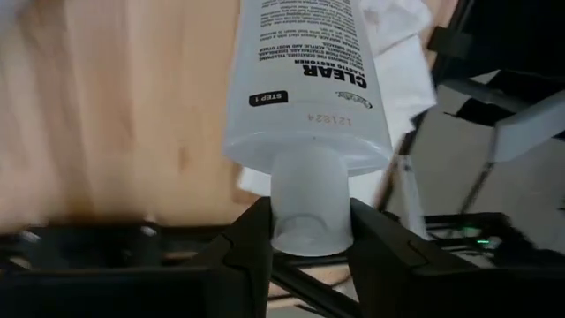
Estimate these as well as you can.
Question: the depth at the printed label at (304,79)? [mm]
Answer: The camera is separated from the printed label at (304,79) by 103 mm.

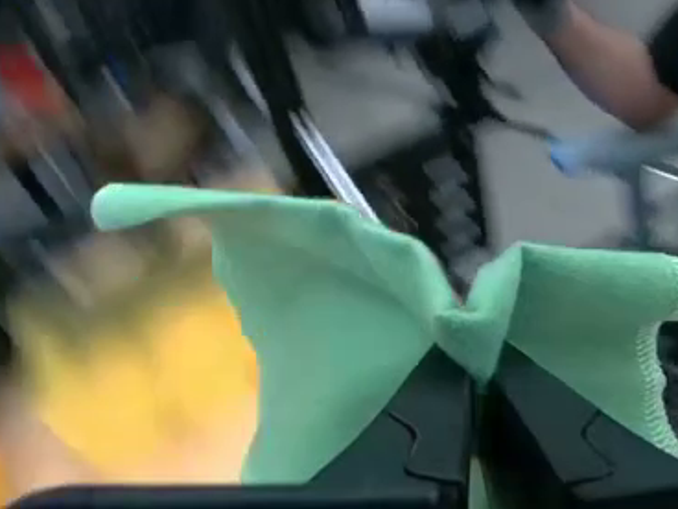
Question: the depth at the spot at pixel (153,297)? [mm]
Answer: The camera is separated from the spot at pixel (153,297) by 659 mm.

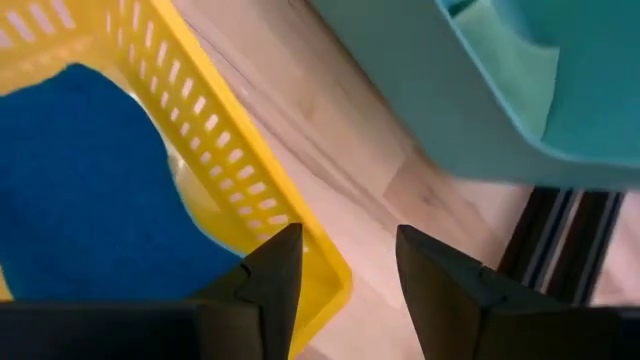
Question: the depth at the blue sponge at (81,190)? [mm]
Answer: The camera is separated from the blue sponge at (81,190) by 125 mm.

